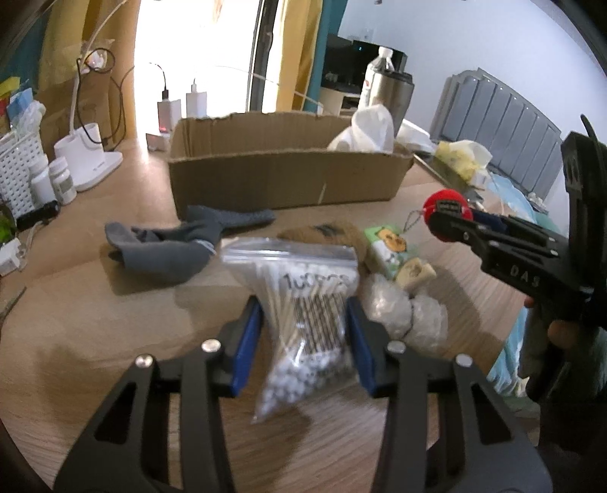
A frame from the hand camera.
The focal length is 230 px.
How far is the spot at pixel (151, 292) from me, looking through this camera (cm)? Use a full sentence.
The range from the camera to the spot at pixel (151, 292) is 14.6 cm.
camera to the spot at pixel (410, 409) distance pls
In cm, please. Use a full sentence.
The camera is separated from the spot at pixel (410, 409) by 4.6 cm.
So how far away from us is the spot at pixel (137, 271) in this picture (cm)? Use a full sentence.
Looking through the camera, the spot at pixel (137, 271) is about 11.9 cm away.
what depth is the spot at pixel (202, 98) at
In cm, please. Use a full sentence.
The z-distance from the camera to the spot at pixel (202, 98) is 34.3 cm.
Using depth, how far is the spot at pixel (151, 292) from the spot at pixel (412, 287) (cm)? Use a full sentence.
The segment joining the spot at pixel (151, 292) and the spot at pixel (412, 287) has a length of 19.8 cm.
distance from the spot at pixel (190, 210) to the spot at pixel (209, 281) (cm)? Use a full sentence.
The distance separating the spot at pixel (190, 210) and the spot at pixel (209, 281) is roughly 6.2 cm.
